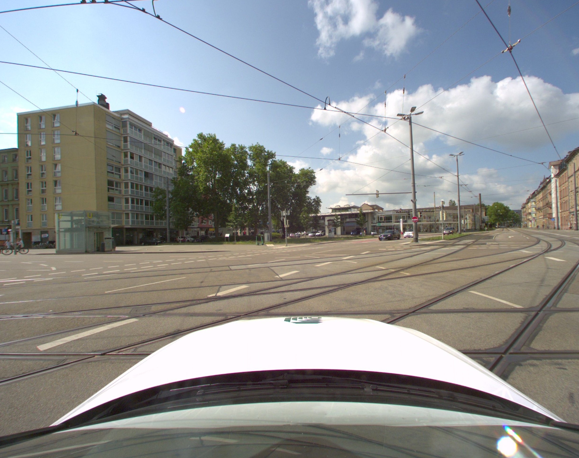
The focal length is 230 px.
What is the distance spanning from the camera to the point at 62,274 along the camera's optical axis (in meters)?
10.7

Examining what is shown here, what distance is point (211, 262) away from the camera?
1282 cm

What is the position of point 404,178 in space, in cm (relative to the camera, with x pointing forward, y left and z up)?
(2056, -1064, 459)

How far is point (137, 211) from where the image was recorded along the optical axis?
43387 mm

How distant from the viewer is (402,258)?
11467mm

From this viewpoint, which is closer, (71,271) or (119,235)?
(71,271)

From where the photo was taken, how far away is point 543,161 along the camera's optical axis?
14.3 meters

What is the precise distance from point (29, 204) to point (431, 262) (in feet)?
196

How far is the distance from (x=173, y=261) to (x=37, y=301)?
803 centimetres

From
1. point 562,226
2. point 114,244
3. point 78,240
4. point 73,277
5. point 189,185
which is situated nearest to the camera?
point 73,277

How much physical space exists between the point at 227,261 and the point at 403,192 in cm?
2025

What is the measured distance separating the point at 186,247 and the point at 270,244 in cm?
1064

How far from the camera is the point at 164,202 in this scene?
40.9 meters

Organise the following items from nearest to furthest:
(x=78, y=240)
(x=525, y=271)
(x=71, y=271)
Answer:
(x=525, y=271) < (x=71, y=271) < (x=78, y=240)

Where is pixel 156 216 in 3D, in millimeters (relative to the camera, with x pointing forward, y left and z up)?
(47835, 26910, 2554)

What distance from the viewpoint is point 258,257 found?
47.8 ft

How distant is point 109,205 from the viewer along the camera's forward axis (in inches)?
1578

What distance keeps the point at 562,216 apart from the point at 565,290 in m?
82.9

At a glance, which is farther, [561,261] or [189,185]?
[189,185]

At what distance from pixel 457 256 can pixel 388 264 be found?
485 centimetres

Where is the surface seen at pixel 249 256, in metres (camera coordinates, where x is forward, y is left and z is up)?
(15.46, 2.65, -1.82)

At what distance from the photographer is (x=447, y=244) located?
19.6 metres

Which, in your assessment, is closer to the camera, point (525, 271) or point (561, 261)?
point (525, 271)
